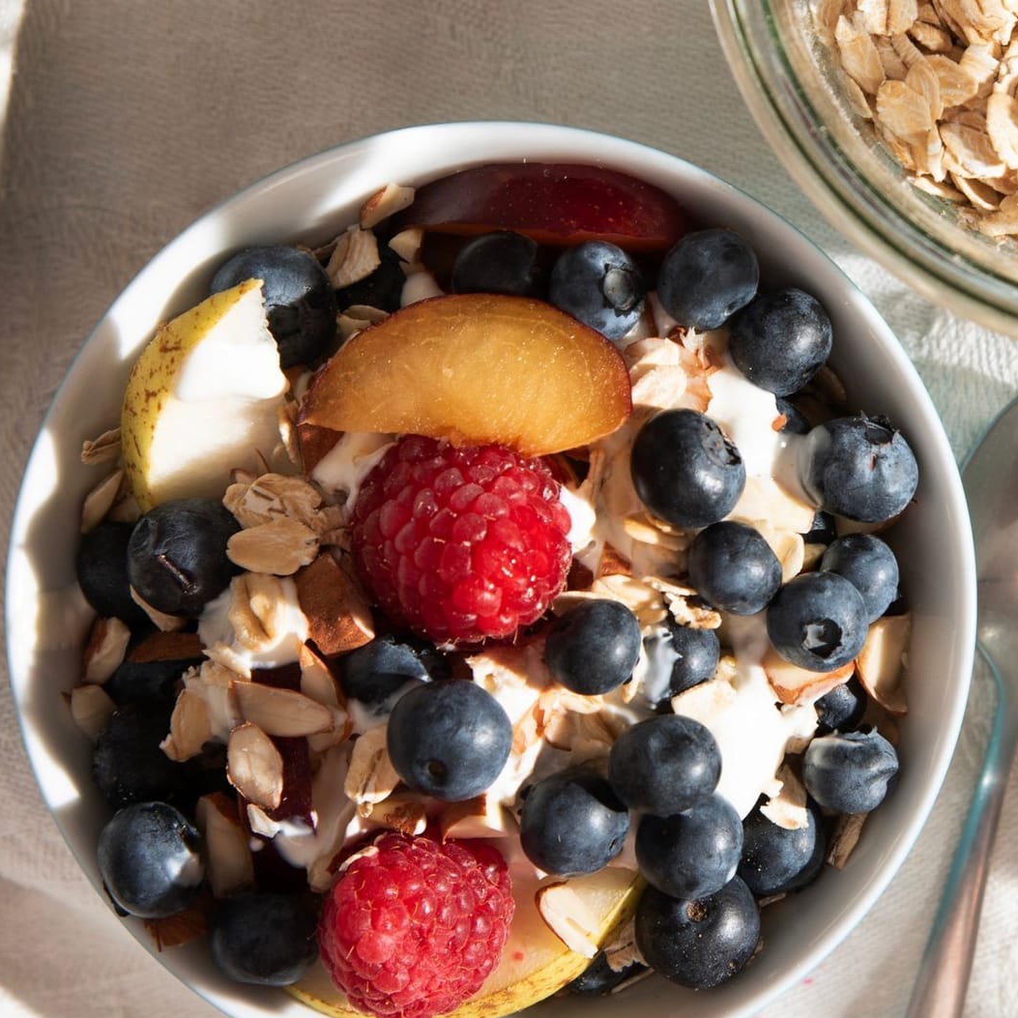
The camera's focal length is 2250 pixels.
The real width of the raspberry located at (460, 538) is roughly 0.023 m.
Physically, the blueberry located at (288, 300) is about 0.016 m in length.
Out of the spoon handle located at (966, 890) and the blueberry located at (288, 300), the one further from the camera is the spoon handle.
